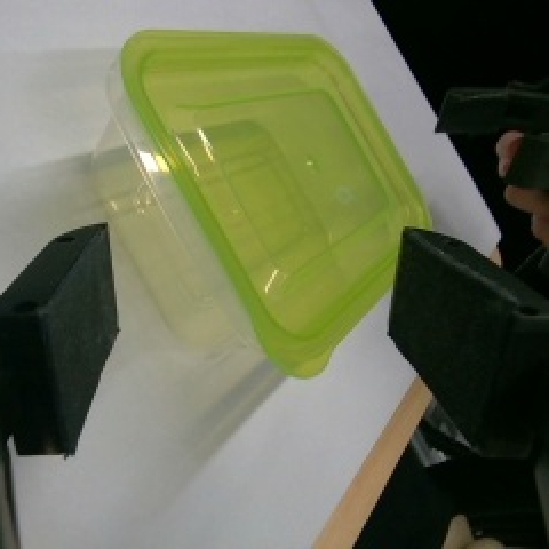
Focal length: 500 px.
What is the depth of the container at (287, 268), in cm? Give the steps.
Real size ≈ 11.0 cm
Edges: (161, 30), (341, 338)
Apparent size = sqrt((341 - 161)^2 + (338 - 30)^2) = 357 px
Depth = focal length * real size / apparent size = 500 * 11.0 / 357 = 15.4 cm
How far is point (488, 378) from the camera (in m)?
0.080
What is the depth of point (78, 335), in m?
0.087
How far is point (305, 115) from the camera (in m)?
0.206
